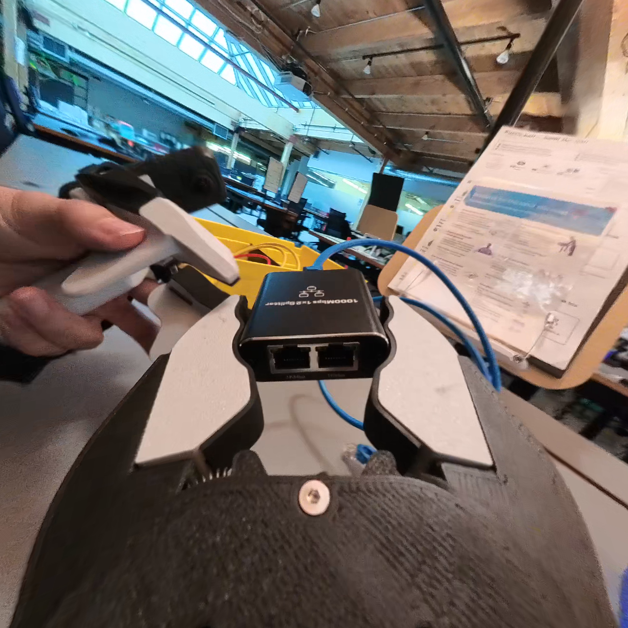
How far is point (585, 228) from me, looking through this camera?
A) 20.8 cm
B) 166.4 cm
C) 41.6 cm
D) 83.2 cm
C) 41.6 cm

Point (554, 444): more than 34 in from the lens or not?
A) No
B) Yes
A) No

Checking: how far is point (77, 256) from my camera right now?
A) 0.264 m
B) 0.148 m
B) 0.148 m

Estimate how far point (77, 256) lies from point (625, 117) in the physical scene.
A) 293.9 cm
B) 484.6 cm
B) 484.6 cm

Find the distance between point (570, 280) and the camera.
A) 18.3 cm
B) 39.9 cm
B) 39.9 cm

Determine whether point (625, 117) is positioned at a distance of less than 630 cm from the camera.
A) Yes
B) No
A) Yes

